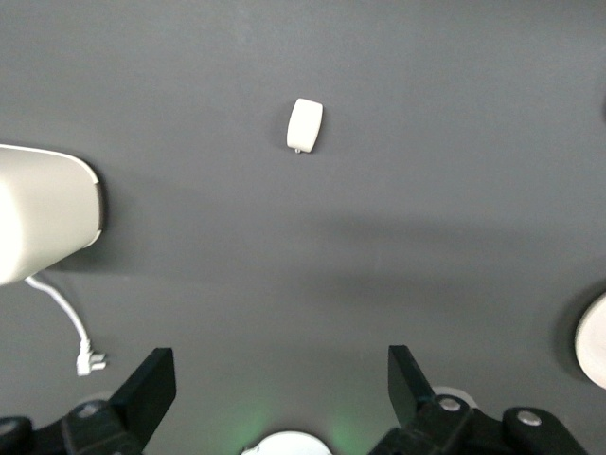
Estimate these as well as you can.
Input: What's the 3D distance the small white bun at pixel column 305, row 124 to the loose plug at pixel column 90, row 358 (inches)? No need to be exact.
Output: 20 in.
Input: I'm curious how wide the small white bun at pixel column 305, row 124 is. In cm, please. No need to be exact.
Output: 4 cm.
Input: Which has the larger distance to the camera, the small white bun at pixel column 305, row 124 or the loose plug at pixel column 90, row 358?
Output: The loose plug.
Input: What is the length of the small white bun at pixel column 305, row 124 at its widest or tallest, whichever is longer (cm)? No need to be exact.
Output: 7 cm.
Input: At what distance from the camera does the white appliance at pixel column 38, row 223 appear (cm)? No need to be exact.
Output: 40 cm.
